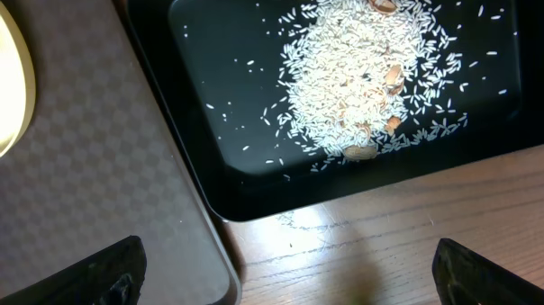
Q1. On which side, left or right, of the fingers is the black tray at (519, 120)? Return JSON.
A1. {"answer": "right"}

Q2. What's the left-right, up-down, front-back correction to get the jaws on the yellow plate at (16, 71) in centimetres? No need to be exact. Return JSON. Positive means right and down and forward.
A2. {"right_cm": -22, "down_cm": -4, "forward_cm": 17}

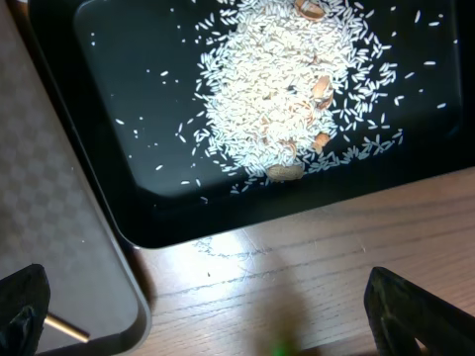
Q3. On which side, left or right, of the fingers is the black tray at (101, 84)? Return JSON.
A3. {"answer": "left"}

